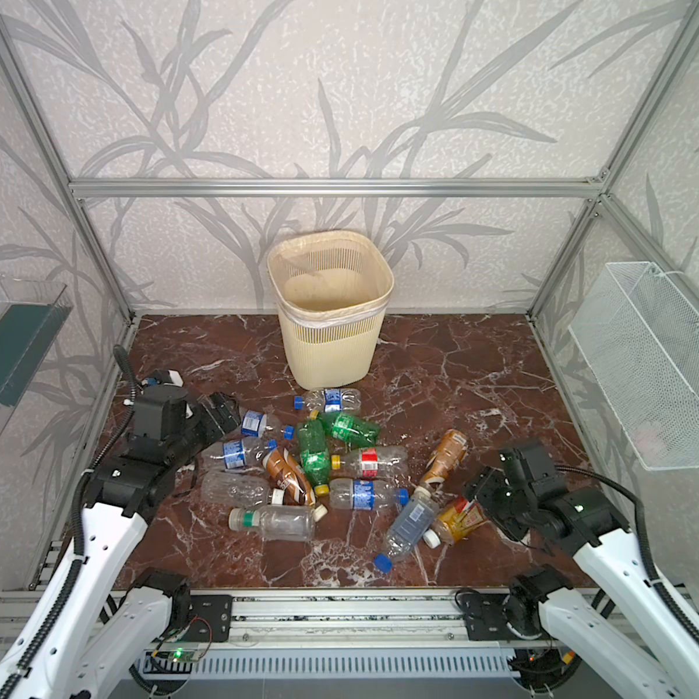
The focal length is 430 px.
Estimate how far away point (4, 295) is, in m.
0.80
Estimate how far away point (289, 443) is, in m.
0.97
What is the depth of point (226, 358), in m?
1.14
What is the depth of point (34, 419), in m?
0.88
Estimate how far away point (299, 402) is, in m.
1.02
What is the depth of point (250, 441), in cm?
90.9
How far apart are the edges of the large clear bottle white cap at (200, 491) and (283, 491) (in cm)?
16.6
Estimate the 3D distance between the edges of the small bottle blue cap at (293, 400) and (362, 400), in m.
0.16
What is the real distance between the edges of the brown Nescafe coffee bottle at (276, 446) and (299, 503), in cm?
12.2
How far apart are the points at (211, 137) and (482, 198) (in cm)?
63.6
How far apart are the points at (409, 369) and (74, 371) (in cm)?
82.6
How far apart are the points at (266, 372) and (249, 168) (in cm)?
48.9
